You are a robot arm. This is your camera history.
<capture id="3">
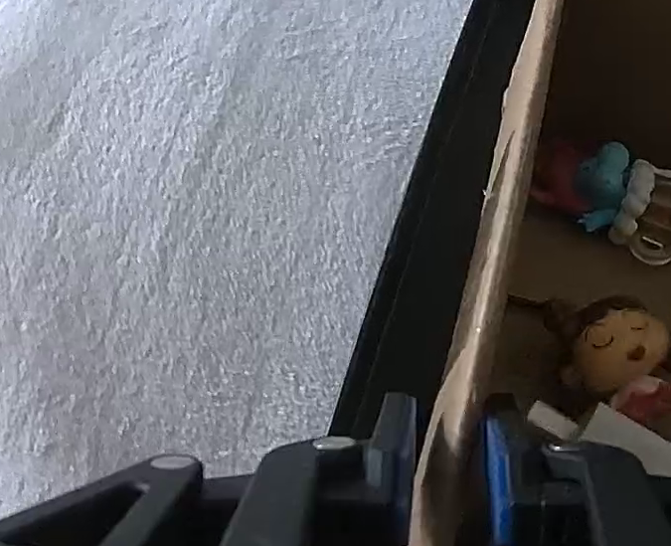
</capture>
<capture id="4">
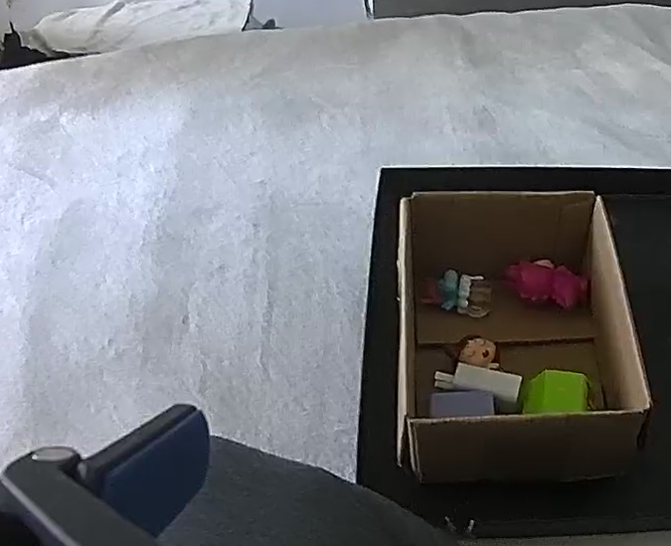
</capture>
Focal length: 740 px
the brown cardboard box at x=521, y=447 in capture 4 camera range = 423 millimeters.
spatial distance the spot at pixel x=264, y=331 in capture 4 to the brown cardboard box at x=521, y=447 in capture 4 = 239 millimeters.
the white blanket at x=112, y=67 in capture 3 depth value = 301 millimeters.
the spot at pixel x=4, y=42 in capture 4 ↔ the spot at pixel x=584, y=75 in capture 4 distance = 1663 millimeters.
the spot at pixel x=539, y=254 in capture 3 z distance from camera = 241 millimeters.
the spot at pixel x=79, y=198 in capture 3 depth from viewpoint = 270 millimeters.
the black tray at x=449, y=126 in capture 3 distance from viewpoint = 264 millimeters.
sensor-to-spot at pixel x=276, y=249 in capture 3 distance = 257 millimeters.
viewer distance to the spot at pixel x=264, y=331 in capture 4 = 585 millimeters.
